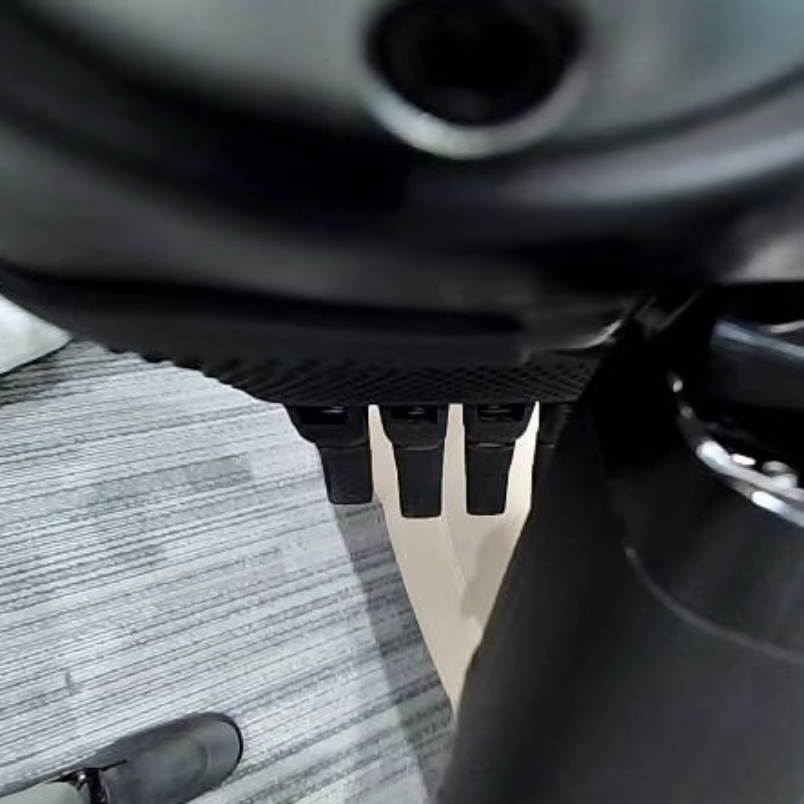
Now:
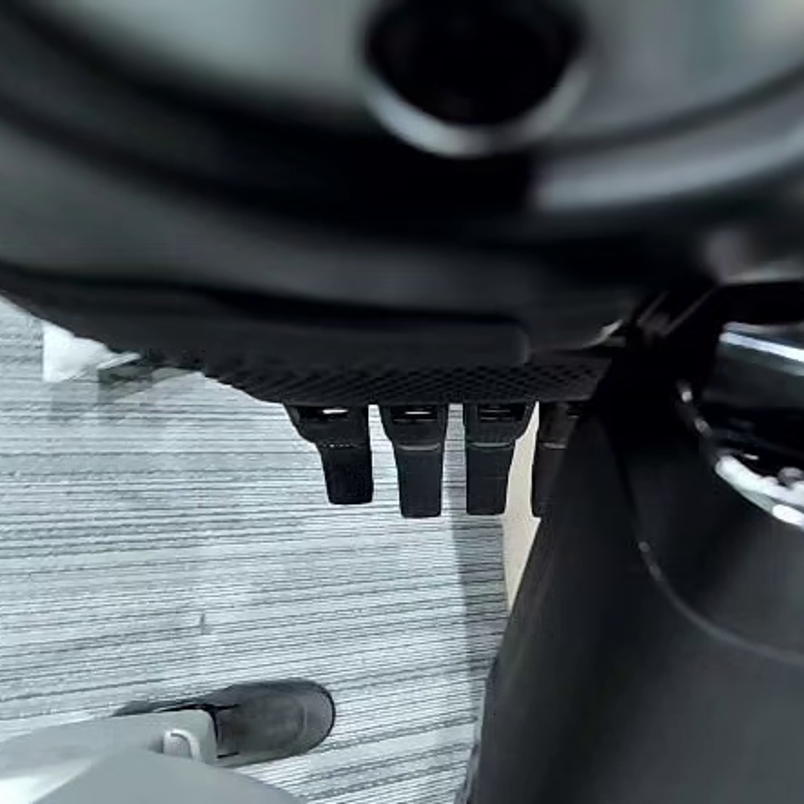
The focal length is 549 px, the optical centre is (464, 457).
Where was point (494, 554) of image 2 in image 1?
[384, 537]
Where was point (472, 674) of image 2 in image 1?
[385, 658]
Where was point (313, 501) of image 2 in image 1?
[170, 524]
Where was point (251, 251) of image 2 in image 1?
on the gripper
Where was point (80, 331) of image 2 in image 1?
on the gripper
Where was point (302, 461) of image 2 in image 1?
[148, 484]
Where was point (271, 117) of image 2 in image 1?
on the gripper
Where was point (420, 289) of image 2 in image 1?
on the gripper
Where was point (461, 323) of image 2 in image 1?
on the gripper
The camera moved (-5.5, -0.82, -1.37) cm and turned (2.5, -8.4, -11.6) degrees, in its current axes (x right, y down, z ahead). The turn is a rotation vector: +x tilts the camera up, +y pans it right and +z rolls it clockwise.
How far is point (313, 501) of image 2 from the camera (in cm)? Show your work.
Match in image 1: (170, 524)
Lens distortion: small
Corrected for the turn = (170, 524) rotated by (-2.5, 8.4, 11.6) degrees = (256, 494)
Parallax in x = 256 - 313 = -57 px
Pixels from centre = 256 - 464 = -208 px
Depth = (focal length * move right - pixels from centre * move ahead) / parallax = (549 * (-5.5) - (-208) * (-1.37)) / (-57) = (-3019.5 - 284.96) / (-57) = -3304.46 / (-57) = 58.0 cm
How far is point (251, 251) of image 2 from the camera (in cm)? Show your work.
Match in image 1: it moves with the camera, so can't triangulate
Depth by eye: about 5.7 cm
